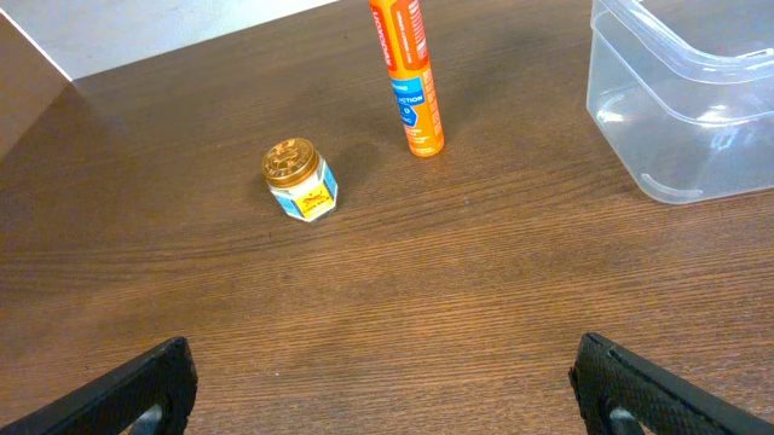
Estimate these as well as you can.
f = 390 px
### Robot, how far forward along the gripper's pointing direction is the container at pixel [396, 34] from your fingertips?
18.3 cm

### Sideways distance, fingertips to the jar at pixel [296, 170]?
6.1 cm left

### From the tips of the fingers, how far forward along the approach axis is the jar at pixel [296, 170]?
17.7 cm

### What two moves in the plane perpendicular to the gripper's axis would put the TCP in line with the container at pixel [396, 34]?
0.5 cm right, then 6.8 cm up

